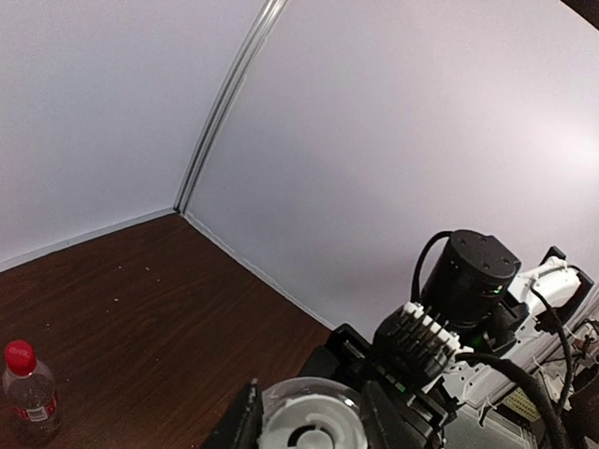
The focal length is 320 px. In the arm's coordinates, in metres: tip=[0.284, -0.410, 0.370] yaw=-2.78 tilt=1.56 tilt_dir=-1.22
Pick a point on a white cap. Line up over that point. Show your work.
White cap: at (309, 426)
Going straight down, the gripper lands: below the image
Error right in the image ~ -0.002 m
Error up in the image ~ -0.014 m, after correcting for the viewing angle (in raw pixels, the point is above the landing spot)
Image right, in the arm's axes = (cos(yaw), sin(yaw)) = (cos(-2.78), sin(-2.78)) = (-0.935, -0.354)
Image up, in the arm's axes = (-sin(yaw), cos(yaw)) = (0.354, -0.935)
Move = error right * image right + error up * image up = -0.002 * (-0.935, -0.354) + (-0.014) * (0.354, -0.935) = (-0.003, 0.014) m
Target = tip + move = (0.284, -0.410) + (-0.003, 0.014) = (0.281, -0.396) m
Distance to move = sqrt((-0.003)**2 + 0.014**2) = 0.014 m
Lined up before the move (within 0.02 m)? 0.014 < 0.02, so yes
